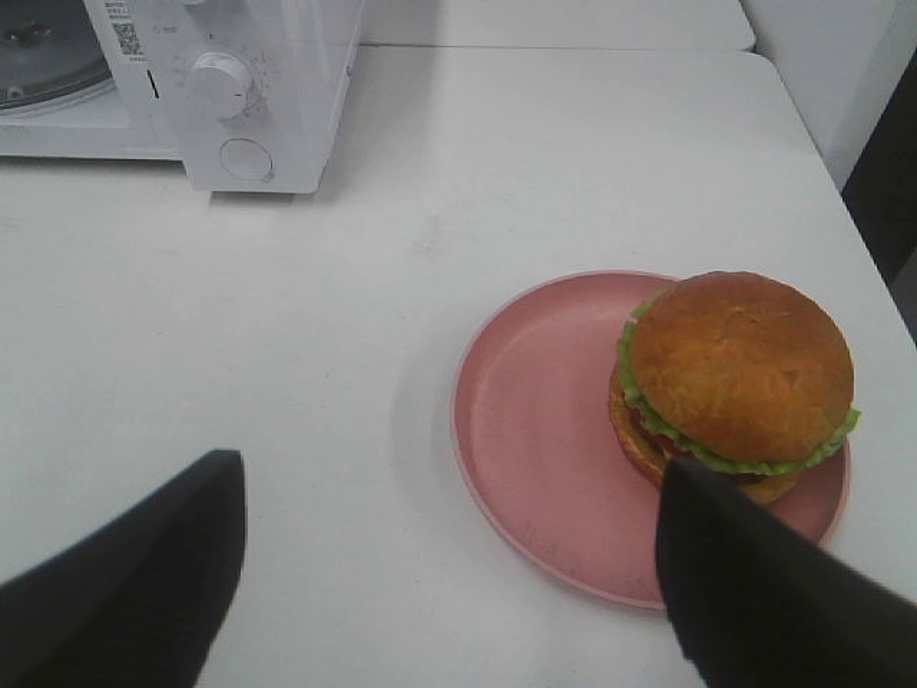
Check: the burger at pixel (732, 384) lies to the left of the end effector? no
